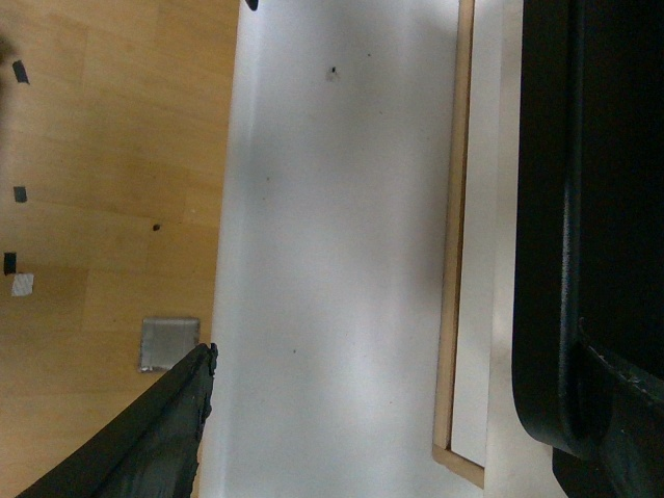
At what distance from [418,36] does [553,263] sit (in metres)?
0.29

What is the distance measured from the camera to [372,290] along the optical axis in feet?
0.94

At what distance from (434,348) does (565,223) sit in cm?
23.4

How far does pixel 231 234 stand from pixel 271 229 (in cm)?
2.5

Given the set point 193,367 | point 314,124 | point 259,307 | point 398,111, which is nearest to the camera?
point 193,367

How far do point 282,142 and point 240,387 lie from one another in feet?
0.50

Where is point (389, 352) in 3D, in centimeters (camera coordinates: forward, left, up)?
(28.8, -4.0, -7.3)

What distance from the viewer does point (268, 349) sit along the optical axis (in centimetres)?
24.9

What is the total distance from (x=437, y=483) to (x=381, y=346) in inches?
4.40

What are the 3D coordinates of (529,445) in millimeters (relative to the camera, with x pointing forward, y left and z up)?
(108, -53, -52)

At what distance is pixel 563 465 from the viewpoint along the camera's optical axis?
9.8 cm

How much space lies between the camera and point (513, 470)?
11.3 cm

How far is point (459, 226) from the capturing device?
314mm

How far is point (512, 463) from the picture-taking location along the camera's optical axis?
0.11 m

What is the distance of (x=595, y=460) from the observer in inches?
3.39

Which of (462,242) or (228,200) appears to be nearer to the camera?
(228,200)

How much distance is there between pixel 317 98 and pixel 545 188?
213mm

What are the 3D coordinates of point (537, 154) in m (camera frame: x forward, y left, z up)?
(0.095, -0.047, 0.022)

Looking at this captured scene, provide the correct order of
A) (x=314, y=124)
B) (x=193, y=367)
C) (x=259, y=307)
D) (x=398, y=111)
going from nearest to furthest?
(x=193, y=367), (x=259, y=307), (x=314, y=124), (x=398, y=111)

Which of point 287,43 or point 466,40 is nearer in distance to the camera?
point 287,43

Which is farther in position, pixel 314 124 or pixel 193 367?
pixel 314 124

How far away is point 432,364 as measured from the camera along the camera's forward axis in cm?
30.3

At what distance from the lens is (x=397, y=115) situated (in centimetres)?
30.6
